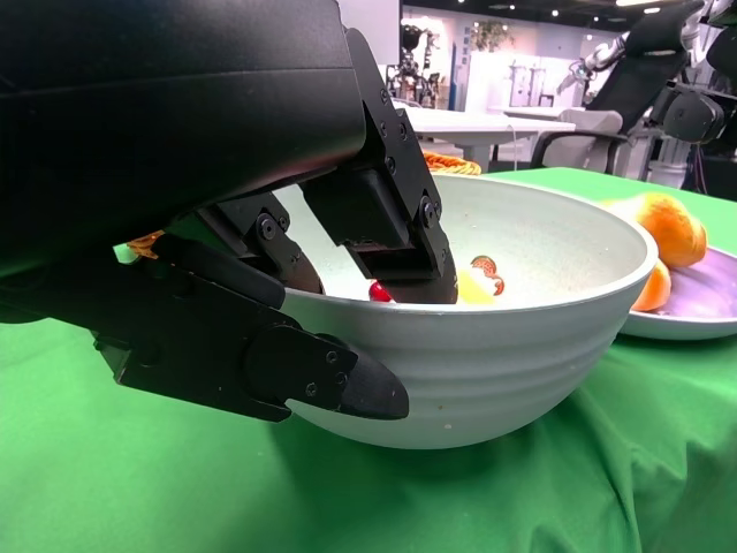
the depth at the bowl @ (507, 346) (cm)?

14.3

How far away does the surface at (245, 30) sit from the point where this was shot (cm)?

7.7

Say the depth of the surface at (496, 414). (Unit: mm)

160

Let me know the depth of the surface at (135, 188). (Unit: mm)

67

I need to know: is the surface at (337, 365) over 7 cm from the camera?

yes

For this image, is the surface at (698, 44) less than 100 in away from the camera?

yes

